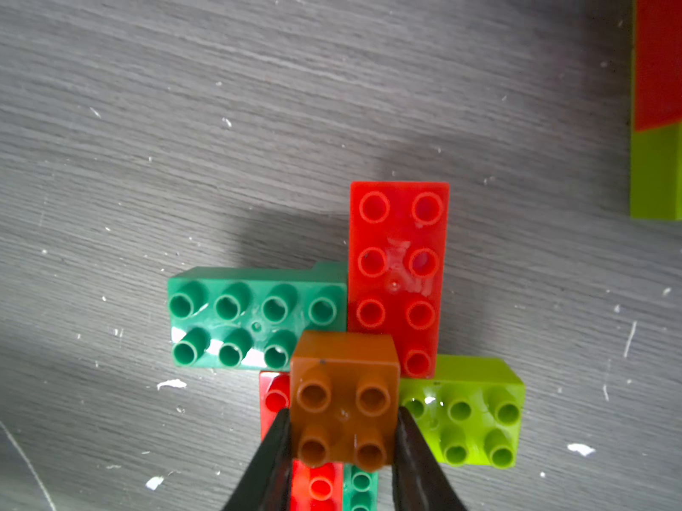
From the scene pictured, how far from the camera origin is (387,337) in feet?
0.304

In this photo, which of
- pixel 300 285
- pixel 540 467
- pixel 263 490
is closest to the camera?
pixel 263 490

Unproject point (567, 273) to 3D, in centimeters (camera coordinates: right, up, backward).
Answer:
(10.2, -0.8, -12.7)

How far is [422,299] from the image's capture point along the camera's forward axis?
0.092 m

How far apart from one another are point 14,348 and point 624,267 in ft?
1.012

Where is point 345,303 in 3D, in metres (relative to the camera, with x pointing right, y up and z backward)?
(0.001, -0.015, -0.097)

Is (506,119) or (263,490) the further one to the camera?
(506,119)

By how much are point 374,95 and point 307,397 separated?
11.2 centimetres

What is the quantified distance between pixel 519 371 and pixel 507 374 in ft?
0.122

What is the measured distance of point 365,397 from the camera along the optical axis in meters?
0.081

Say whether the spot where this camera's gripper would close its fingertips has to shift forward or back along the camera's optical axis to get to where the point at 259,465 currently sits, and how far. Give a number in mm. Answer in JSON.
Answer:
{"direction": "back", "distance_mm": 26}

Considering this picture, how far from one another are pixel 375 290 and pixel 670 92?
0.109 m

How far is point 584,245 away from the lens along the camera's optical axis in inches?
4.89

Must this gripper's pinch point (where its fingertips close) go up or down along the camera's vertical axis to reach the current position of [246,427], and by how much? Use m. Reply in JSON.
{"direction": "down", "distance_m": 0.035}

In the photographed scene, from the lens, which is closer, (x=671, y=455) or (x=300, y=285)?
(x=300, y=285)

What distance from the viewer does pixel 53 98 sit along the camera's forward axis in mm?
134

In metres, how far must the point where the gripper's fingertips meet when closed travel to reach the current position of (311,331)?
0.030

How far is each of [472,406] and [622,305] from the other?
8.9 cm

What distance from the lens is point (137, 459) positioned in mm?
163

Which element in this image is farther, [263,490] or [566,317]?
[566,317]

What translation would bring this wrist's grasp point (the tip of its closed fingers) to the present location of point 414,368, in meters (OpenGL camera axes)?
(0.023, 0.016, -0.002)

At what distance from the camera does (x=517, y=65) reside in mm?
116

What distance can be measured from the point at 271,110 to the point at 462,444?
146 millimetres

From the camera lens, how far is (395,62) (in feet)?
0.392

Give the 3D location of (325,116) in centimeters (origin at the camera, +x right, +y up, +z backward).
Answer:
(-0.7, 5.6, -12.5)

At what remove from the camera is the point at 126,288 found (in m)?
0.147

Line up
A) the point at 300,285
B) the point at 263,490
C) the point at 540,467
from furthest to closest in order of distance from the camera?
the point at 540,467, the point at 300,285, the point at 263,490
